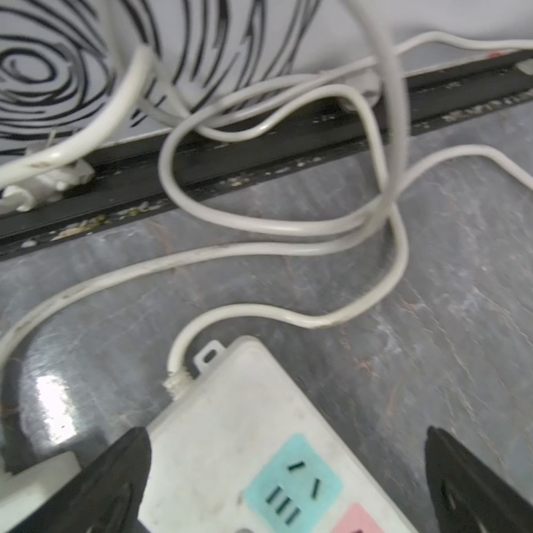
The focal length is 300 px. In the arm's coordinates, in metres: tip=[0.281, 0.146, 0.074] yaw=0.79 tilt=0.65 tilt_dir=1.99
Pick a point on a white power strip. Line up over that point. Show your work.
White power strip: pixel (253, 467)
Where the gripper would land: (263, 399)
Error right in the picture ≈ -0.005 m
Error up in the picture ≈ -0.026 m
Picture right, in the arm's axes = (cos(yaw), sin(yaw)) = (cos(0.79), sin(0.79)) = (0.704, 0.710)
Picture up, in the arm's axes = (-sin(yaw), cos(yaw)) = (-0.710, 0.704)
Move = error right × picture right + error up × picture up = -0.005 × (0.704, 0.710) + (-0.026) × (-0.710, 0.704) = (0.015, -0.022) m
New position = tip + move = (0.281, 0.146) + (0.015, -0.022) = (0.296, 0.124) m
Length of the move = √(0.015² + (-0.022)²) = 0.027 m
Lined up already (within 0.02 m)? 0.027 ≥ 0.02, so no
